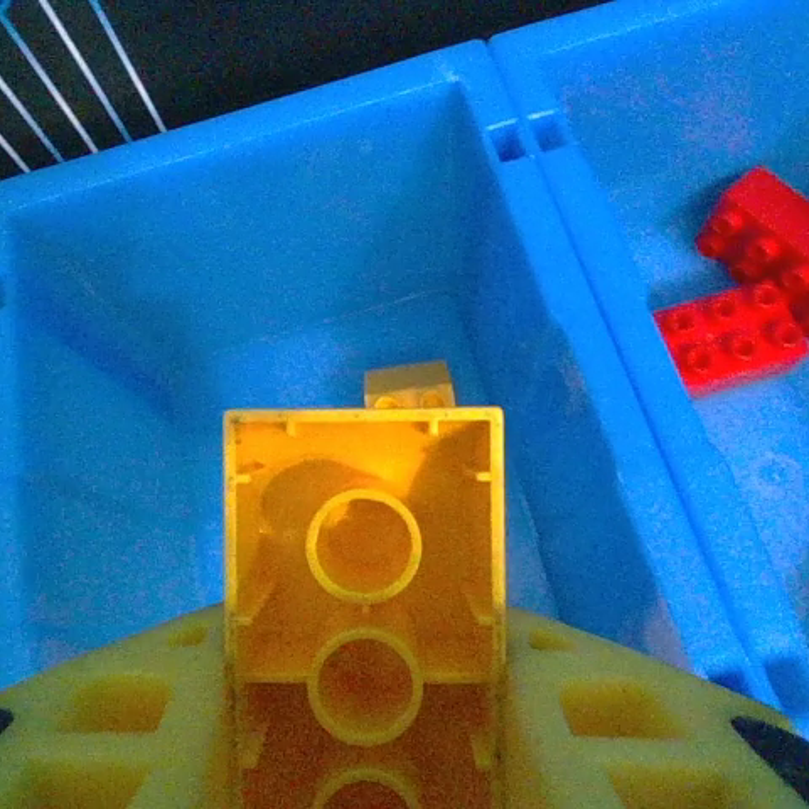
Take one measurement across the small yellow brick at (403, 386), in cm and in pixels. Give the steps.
Actual span ≈ 3.2 cm
Opposite edges: (365, 390), (451, 383)
Span in the image = sqrt((451 - 365)^2 + (390 - 383)^2) = 86 px
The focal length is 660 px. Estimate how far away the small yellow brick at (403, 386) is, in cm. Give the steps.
Depth = focal length * actual span / span in the image = 660 * 3.2 / 86 = 24.6 cm
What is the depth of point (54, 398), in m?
0.18
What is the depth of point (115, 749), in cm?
5.8
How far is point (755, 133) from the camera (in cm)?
22.7
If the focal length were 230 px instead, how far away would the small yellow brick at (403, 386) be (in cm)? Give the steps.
Depth = focal length * actual span / span in the image = 230 * 3.2 / 86 = 8.6 cm
